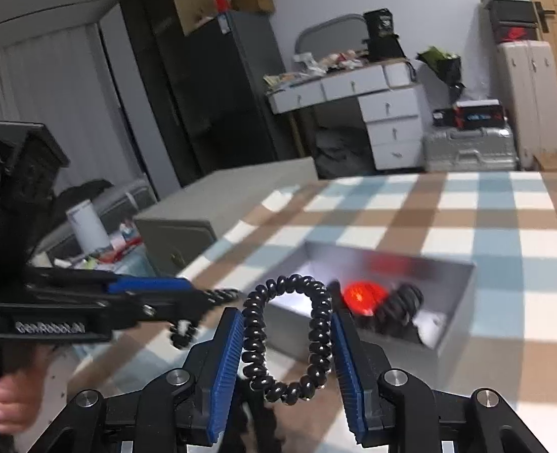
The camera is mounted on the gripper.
| viewer distance to the black toothed hair clip near <266, 435> | 19 centimetres |
| the point at <334, 62> observed depth | 174 centimetres |
| the point at <105, 40> ↔ the black toothed hair clip near <266, 435> distance | 375 centimetres |
| viewer distance to the point at <471, 387> | 17 centimetres |
| measured depth of the point at <301, 64> | 190 centimetres |
| the point at <81, 28> camera depth | 249 centimetres |
